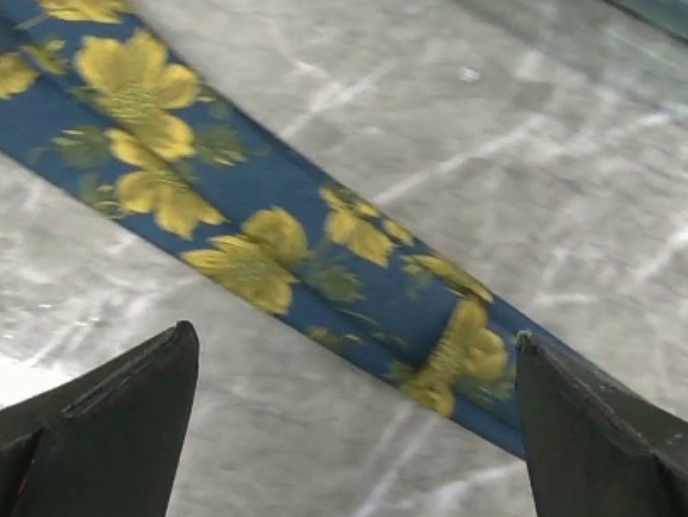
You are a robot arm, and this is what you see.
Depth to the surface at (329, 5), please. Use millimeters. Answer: About 266 millimeters
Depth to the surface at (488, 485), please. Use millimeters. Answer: About 286 millimeters
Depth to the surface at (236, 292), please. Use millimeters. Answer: About 260 millimeters
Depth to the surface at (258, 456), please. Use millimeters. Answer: About 267 millimeters
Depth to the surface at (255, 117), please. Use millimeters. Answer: About 262 millimeters
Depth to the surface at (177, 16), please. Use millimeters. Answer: About 256 millimeters
